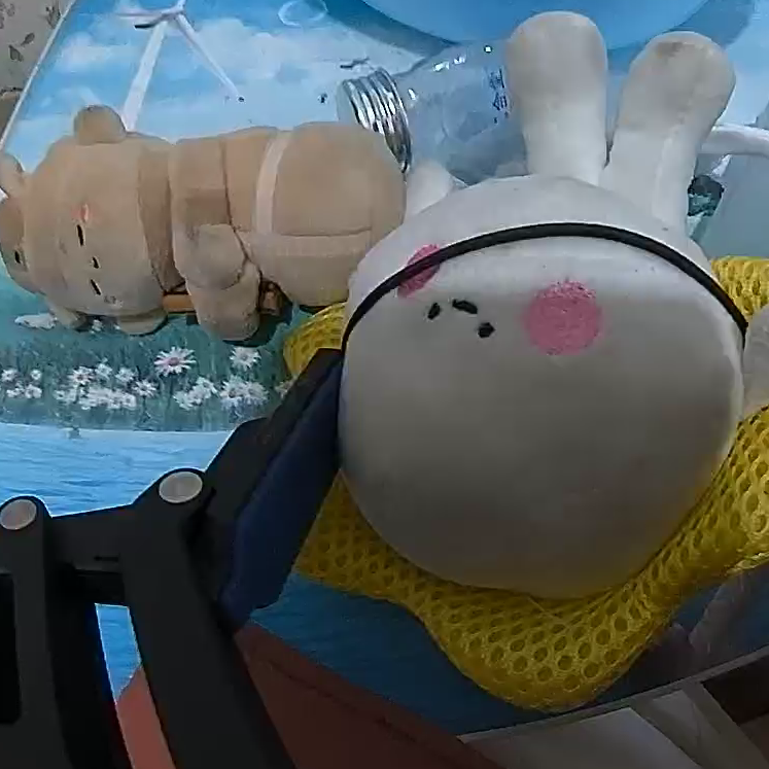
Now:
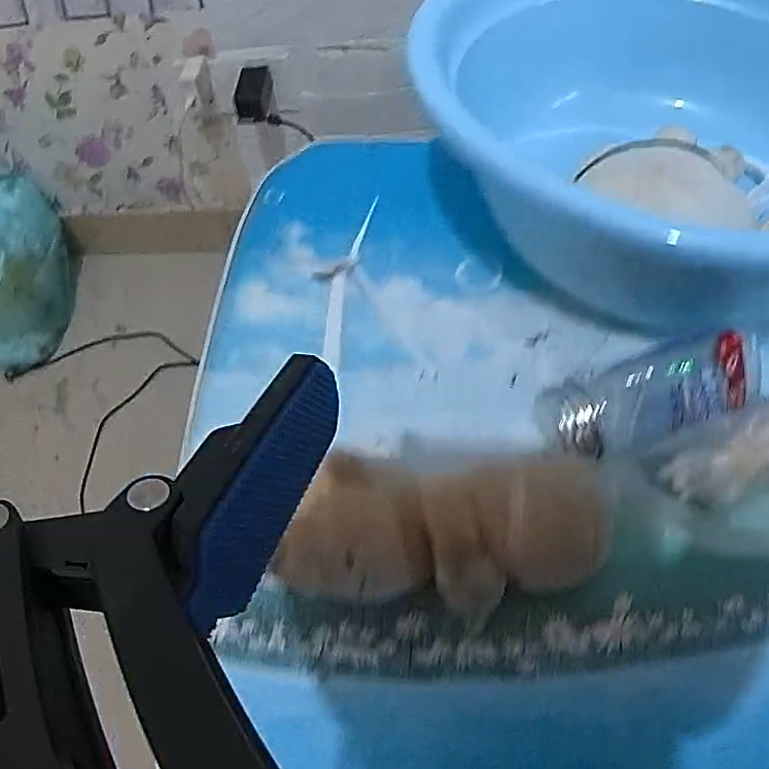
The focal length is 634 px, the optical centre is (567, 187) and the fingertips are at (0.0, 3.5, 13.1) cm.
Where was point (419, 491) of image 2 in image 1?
[169, 143]
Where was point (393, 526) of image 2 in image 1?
[131, 177]
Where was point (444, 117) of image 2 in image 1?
out of view
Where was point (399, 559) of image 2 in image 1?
[133, 222]
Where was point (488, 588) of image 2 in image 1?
[229, 266]
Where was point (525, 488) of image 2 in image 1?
[291, 136]
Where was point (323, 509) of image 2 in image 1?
[61, 167]
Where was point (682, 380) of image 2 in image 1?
[502, 64]
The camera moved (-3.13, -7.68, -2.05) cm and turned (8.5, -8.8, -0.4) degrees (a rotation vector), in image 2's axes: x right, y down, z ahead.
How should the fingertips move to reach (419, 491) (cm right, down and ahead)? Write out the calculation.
Match in image 1: (169, 143)
Lens distortion: too large to triangulate
Depth by eye ≈ 16.3 cm
Right of the camera ≈ -4.2 cm
Down from the camera ≈ 8.7 cm
From the fingertips = (right, down, depth) - fingertips = (-4.2, 8.7, 16.3) - (0.0, 3.5, 13.1) = (-4.2, 5.2, 3.2) cm
Between the fingers? no
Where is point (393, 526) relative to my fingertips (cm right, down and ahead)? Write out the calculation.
Match in image 1: (131, 177)
Lens distortion: too large to triangulate
Depth by eye ≈ 15.3 cm
Right of the camera ≈ -4.8 cm
Down from the camera ≈ 9.4 cm
From the fingertips = (right, down, depth) - fingertips = (-4.8, 9.4, 15.3) - (0.0, 3.5, 13.1) = (-4.8, 5.9, 2.2) cm
Between the fingers? no
